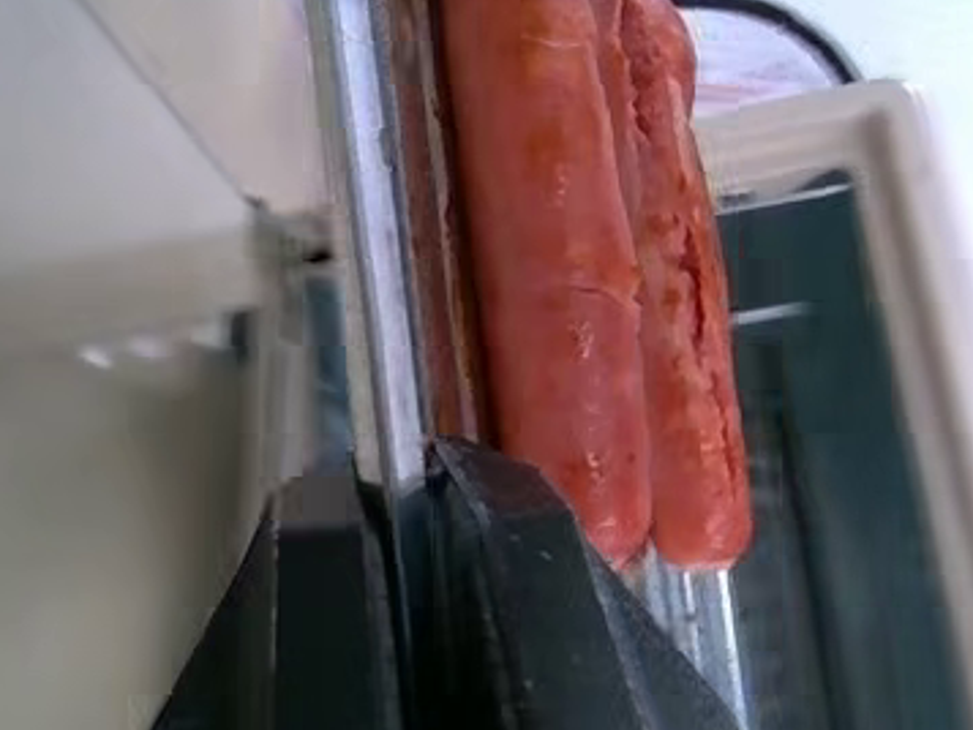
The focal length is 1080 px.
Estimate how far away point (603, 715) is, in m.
0.06
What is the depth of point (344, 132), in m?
0.09
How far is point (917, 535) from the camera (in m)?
0.22
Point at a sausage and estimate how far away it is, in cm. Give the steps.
Position in the image: (549, 238)
Edge pixels: (458, 160), (612, 141)
Span in pixels = √((612 - 458)² + (160 - 141)²) = 155 px
Physical span ≈ 1.7 cm
Distance = focal length · physical span / span in pixels = 1080 · 1.7 / 155 = 11.8 cm
